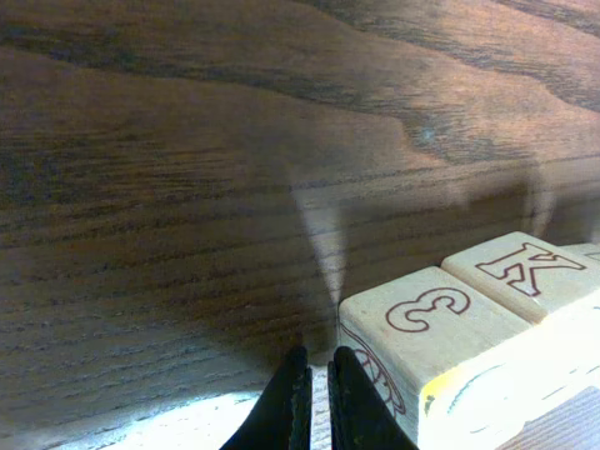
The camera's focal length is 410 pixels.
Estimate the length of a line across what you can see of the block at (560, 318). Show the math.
Physical size ≈ 4.3 cm
Edge pixels: (512, 232), (597, 382)
Size in the image = √((597 − 512)² + (382 − 232)²) = 172 px
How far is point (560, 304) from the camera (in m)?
0.085
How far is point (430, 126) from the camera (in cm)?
9.1
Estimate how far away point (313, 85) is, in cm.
7.6
